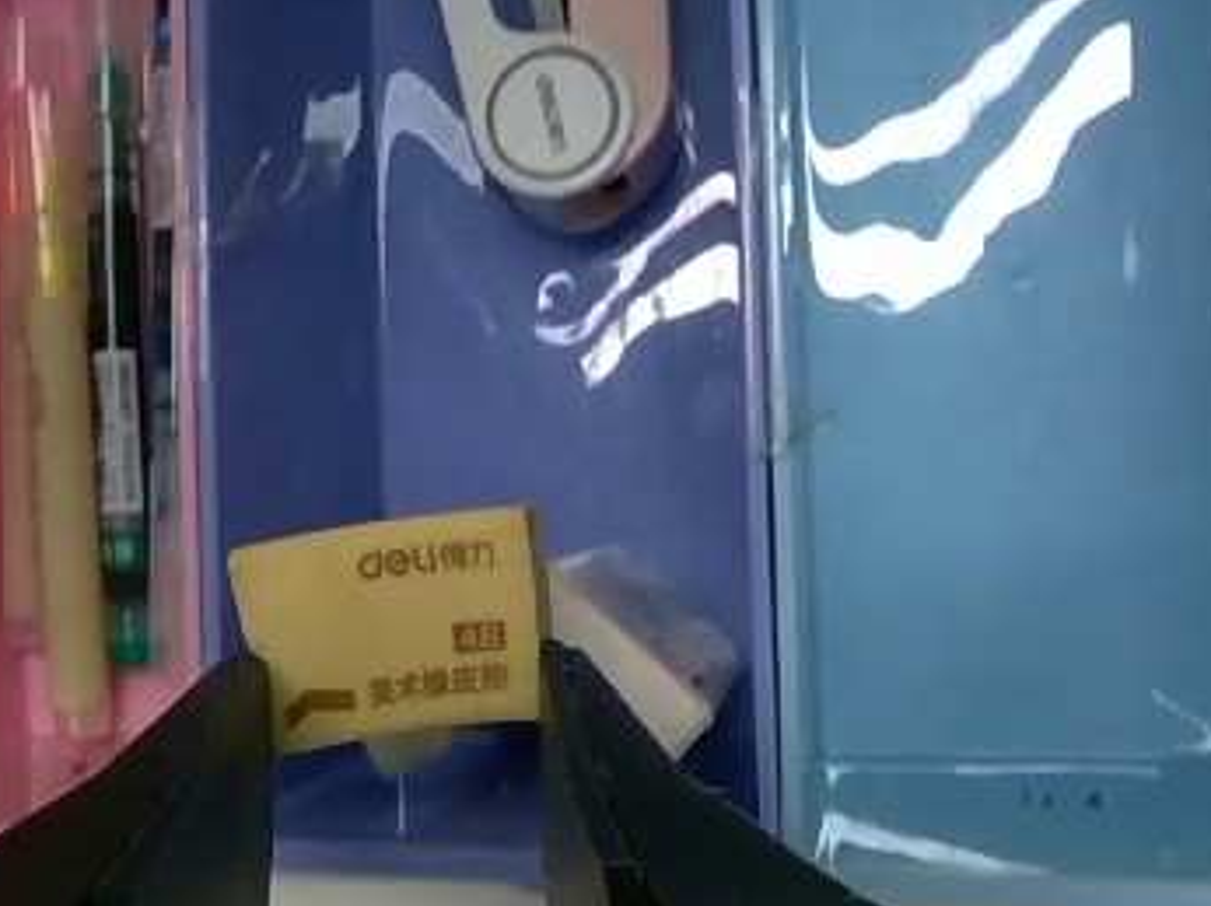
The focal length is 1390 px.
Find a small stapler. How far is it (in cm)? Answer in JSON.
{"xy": [565, 92], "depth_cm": 21.2}
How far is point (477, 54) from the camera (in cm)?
21.6
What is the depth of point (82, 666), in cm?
25.2
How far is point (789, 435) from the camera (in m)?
0.166
